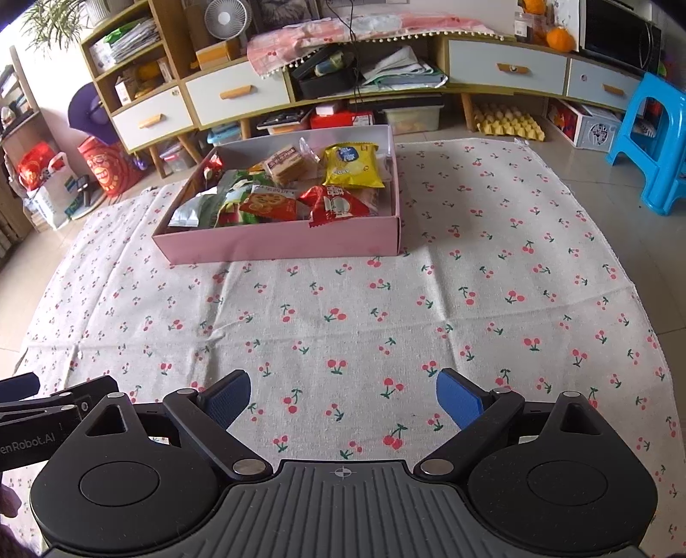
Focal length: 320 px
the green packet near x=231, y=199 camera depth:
0.294 m
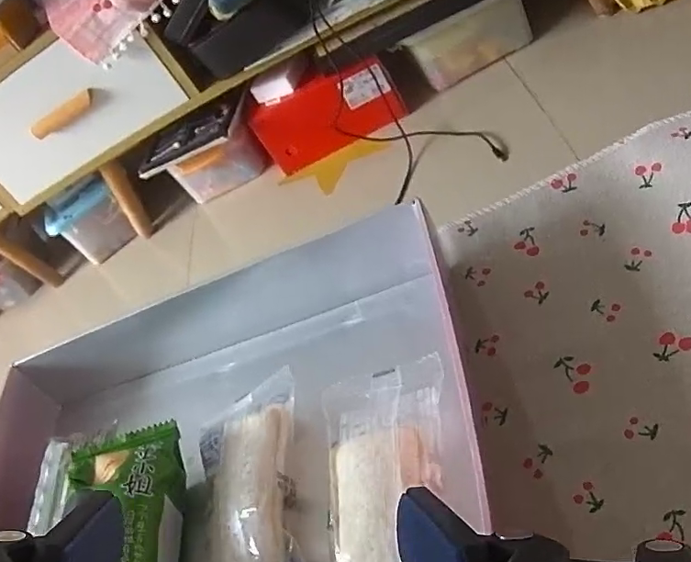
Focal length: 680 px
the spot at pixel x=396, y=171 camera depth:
0.975 m
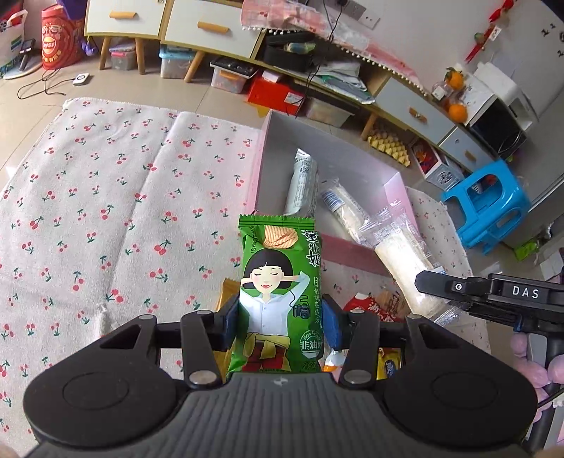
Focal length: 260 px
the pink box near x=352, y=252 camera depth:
0.288 m
